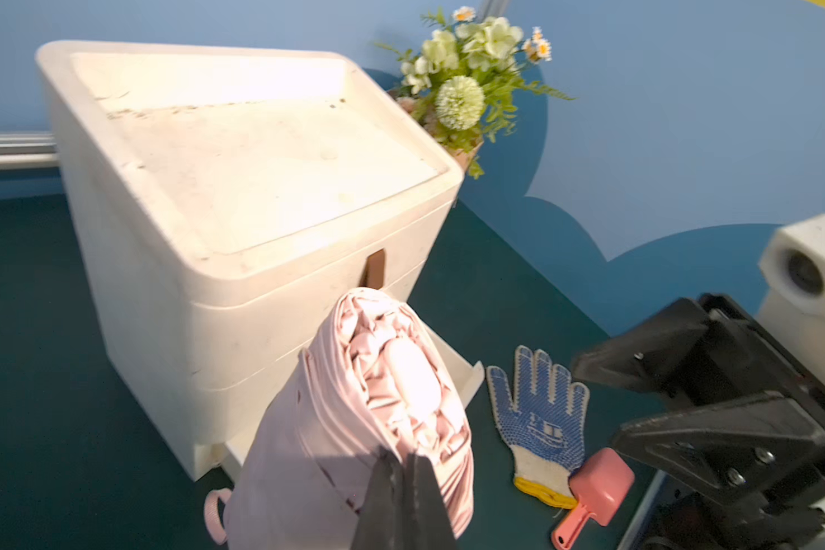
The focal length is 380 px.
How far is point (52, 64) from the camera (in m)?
0.216
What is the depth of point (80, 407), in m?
0.333
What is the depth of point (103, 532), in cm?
28.3
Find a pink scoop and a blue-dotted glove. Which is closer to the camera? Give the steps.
Pink scoop: at (602, 482), depth ≈ 41.8 cm
Blue-dotted glove: at (538, 416), depth ≈ 48.8 cm
Comparison: 41.8 < 48.8
Answer: pink scoop
